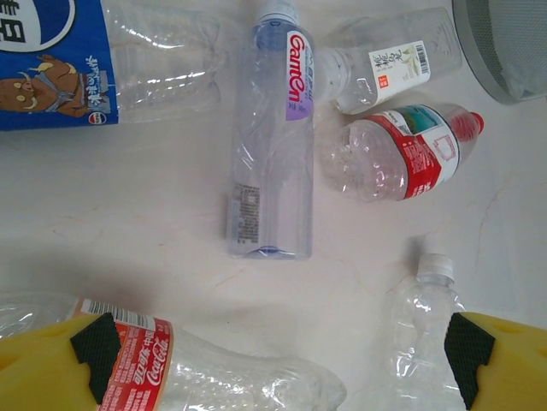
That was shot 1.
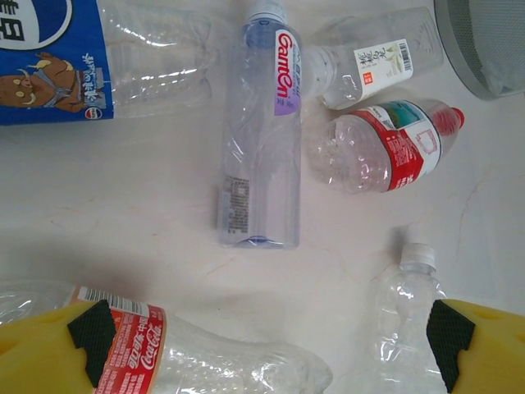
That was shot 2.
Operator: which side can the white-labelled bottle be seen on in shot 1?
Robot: Right.
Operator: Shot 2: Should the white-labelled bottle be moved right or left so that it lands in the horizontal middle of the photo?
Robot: Left.
